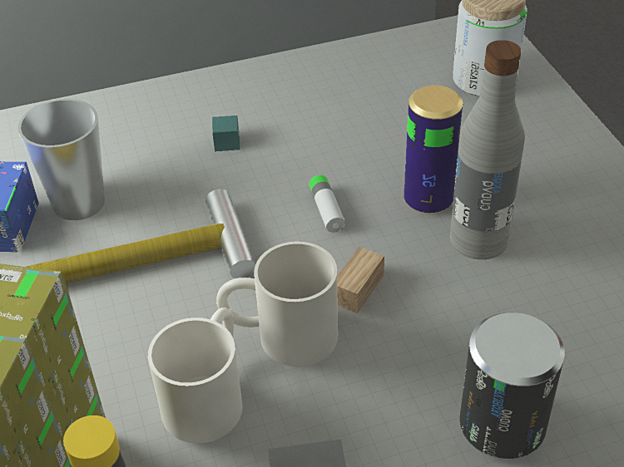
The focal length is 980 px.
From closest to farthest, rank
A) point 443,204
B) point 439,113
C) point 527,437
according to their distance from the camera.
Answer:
point 527,437 → point 439,113 → point 443,204

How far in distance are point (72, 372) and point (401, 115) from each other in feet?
1.83

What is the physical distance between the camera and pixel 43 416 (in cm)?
71.1

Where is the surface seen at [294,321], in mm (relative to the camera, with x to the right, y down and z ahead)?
(-16, 77, 857)

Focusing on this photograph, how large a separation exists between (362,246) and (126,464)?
0.33 meters

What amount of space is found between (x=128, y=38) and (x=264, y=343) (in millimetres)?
696

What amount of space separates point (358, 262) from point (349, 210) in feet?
0.35

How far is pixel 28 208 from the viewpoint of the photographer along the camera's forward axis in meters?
1.04

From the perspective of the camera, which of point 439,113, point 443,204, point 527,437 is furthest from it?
point 443,204

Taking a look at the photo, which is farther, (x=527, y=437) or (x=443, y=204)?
(x=443, y=204)

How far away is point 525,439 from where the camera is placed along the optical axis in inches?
31.59

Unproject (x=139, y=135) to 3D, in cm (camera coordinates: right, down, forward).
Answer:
(-20.2, -11.4, 115.0)

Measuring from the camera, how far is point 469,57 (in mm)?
1151

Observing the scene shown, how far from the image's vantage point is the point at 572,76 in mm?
2295

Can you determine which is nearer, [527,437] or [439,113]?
[527,437]

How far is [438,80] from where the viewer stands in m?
1.21

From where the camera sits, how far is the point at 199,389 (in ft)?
2.60

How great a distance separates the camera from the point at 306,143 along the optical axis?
113.2cm

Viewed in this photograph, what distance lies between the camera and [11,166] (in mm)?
1023

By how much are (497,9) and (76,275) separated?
54.3 cm

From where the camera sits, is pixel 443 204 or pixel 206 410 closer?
pixel 206 410

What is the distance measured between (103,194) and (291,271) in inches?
10.36

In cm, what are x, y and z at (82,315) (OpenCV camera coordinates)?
(-22.2, 7.9, 95.3)
